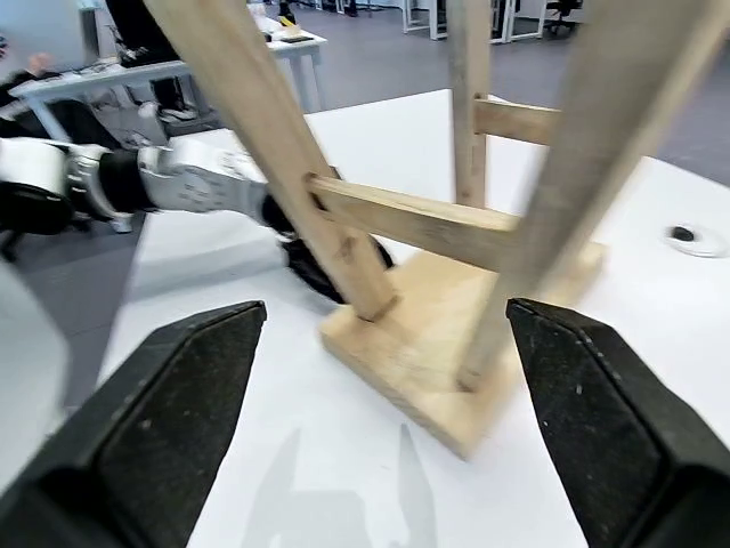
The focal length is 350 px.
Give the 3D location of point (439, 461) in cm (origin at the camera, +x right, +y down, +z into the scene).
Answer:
(3.8, 10.6, 21.6)

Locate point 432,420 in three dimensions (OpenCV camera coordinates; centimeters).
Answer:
(3.4, 8.1, 21.8)

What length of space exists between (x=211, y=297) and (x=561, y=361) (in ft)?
1.184

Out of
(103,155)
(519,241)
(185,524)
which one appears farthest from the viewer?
(103,155)

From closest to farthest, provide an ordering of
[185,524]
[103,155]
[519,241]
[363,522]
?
[185,524], [519,241], [363,522], [103,155]

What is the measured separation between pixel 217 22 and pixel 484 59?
17.4 cm

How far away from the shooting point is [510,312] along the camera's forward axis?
98mm

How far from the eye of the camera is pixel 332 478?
21.8 centimetres

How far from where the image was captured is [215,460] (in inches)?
2.92

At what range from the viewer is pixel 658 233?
351 millimetres

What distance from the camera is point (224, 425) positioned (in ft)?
0.256

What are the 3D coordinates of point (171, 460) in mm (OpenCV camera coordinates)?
(-36, 30, 60)

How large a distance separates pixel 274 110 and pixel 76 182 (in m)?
0.275

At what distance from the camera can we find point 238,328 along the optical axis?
0.283 ft

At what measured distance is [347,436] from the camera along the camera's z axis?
23.7cm

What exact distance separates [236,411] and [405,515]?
0.517 ft

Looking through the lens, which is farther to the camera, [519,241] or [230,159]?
[230,159]

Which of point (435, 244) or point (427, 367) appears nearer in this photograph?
point (435, 244)

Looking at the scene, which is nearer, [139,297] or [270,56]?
[270,56]

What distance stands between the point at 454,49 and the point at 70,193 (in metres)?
0.359

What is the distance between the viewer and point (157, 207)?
0.352 metres

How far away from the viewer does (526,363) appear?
90mm

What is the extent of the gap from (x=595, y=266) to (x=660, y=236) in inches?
3.88
